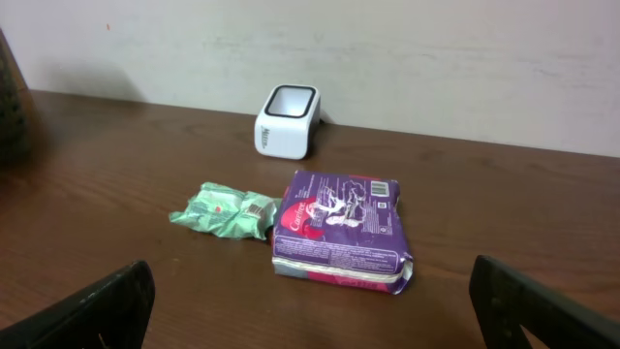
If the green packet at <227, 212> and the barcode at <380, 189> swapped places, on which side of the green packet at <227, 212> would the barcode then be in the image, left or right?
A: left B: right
A
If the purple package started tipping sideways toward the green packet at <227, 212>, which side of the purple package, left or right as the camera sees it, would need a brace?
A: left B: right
A
